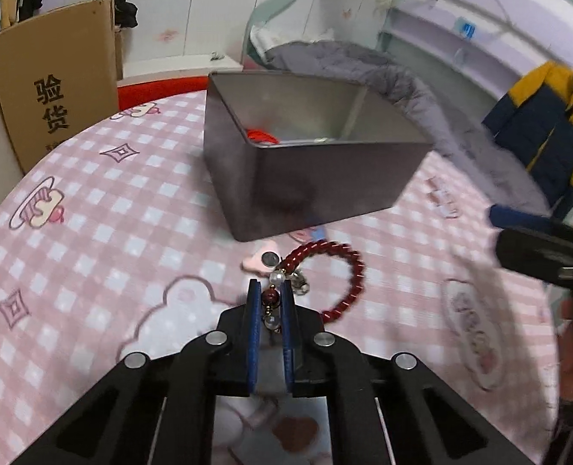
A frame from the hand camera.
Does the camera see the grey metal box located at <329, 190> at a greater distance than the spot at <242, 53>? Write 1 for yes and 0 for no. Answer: 0
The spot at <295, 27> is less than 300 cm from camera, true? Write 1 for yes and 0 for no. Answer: 1
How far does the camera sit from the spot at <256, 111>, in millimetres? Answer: That's 189 mm.
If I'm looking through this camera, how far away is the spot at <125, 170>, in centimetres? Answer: It's roughly 16.6 cm from the lens.
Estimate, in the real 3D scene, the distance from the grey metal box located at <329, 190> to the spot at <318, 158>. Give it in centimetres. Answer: Around 3.0 cm, point to point.
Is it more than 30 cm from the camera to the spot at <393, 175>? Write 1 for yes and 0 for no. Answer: 0
